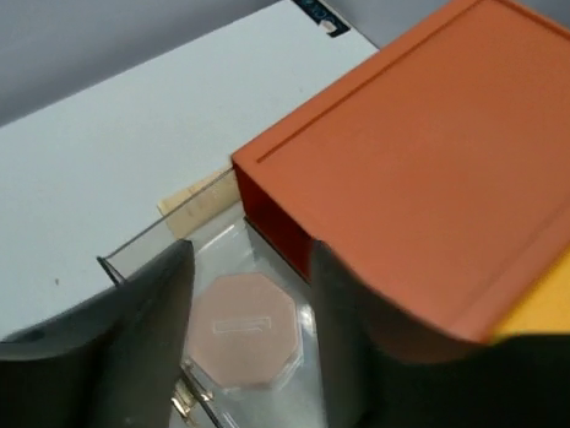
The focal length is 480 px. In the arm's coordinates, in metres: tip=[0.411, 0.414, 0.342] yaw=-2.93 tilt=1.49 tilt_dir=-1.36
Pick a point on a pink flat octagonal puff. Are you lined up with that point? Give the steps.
Pink flat octagonal puff: pixel (244, 329)
Going straight down, the gripper lands at: (263, 366)
Offset right in the image ~ -0.011 m
Offset up in the image ~ 0.020 m
Image right, in the arm's axes = (cos(yaw), sin(yaw)) = (cos(-2.93), sin(-2.93)) = (-0.978, -0.210)
Image up, in the arm's axes = (-sin(yaw), cos(yaw)) = (0.210, -0.978)
Move = offset right * image right + offset up * image up = -0.011 * (-0.978, -0.210) + 0.020 * (0.210, -0.978) = (0.015, -0.017) m
New position = tip + move = (0.411, 0.414) + (0.015, -0.017) = (0.426, 0.397) m
Distance to move = sqrt(0.015**2 + (-0.017)**2) = 0.023 m
Lined up (within 0.02 m)? 0.023 >= 0.02, so no
